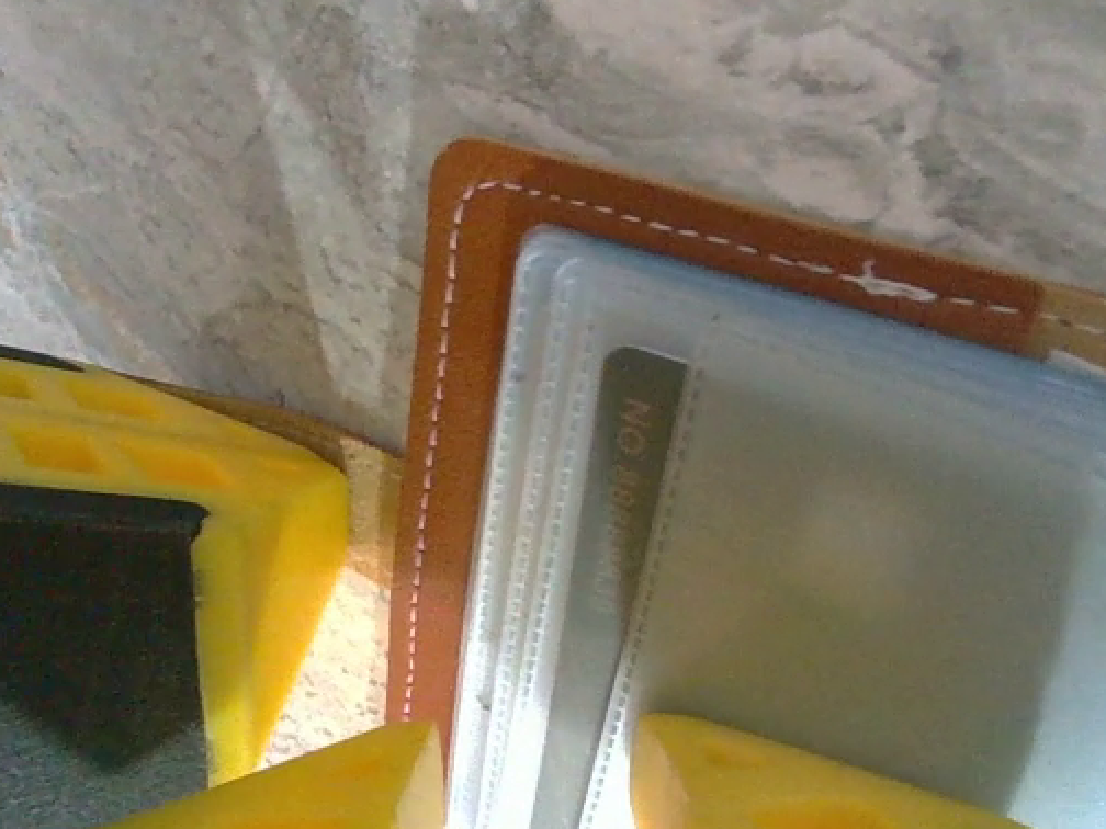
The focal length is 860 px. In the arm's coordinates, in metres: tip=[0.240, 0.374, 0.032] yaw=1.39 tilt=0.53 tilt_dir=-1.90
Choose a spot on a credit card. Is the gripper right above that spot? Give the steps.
Credit card: pixel (604, 564)
Where the gripper would land: (582, 711)
Gap right in the image ≈ 0.002 m
Gap up in the image ≈ 0.021 m
Image right, in the arm's axes = (cos(yaw), sin(yaw)) = (cos(1.39), sin(1.39)) = (0.180, 0.984)
Image up, in the arm's axes = (-sin(yaw), cos(yaw)) = (-0.984, 0.180)
Move = gap right × image right + gap up × image up = 0.002 × (0.180, 0.984) + 0.021 × (-0.984, 0.180) = (-0.020, 0.006) m
New position = tip + move = (0.240, 0.374) + (-0.020, 0.006) = (0.220, 0.380) m
Length of the move = √((-0.020)² + 0.006²) = 0.021 m
Lined up (within 0.02 m)? 0.021 ≥ 0.02, so no
